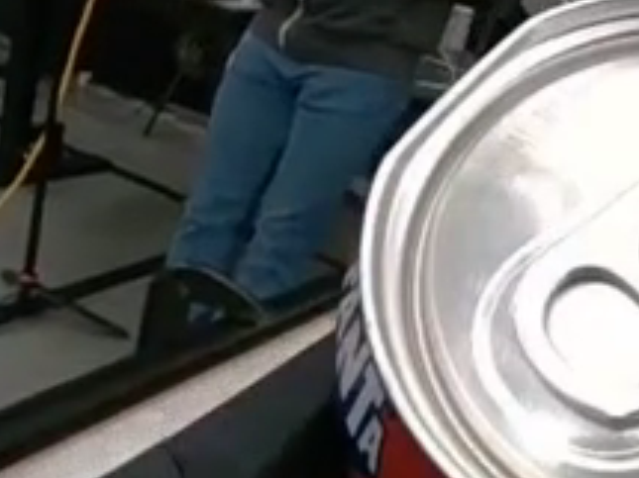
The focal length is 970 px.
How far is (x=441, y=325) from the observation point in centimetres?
7.8

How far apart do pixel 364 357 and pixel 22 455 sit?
459 millimetres

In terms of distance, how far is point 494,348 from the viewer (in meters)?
0.076

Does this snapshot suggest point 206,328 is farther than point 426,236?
Yes

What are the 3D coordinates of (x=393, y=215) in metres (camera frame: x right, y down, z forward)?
(0.007, -0.002, 0.083)

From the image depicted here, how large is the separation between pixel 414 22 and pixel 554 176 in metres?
1.750

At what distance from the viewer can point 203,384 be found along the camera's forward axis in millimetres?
93

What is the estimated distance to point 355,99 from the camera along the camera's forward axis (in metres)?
1.799

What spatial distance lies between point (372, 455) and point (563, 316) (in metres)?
0.020

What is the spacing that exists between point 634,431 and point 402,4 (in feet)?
5.759

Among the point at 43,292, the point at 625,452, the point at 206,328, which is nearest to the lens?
the point at 625,452

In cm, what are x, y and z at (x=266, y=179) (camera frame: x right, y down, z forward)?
(-9.3, -11.7, 194.7)

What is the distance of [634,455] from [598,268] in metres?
0.015

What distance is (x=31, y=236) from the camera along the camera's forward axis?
259.0 centimetres

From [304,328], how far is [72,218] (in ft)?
7.627

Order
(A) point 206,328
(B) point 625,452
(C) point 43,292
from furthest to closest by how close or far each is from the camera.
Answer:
(C) point 43,292 → (A) point 206,328 → (B) point 625,452

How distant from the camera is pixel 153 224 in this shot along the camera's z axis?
297.7 cm

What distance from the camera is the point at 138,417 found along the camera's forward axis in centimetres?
8.6

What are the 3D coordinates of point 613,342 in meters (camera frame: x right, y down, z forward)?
(0.023, 0.008, 0.074)

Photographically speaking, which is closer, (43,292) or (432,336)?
(432,336)

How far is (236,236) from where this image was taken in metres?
1.983

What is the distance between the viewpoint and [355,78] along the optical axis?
1800mm
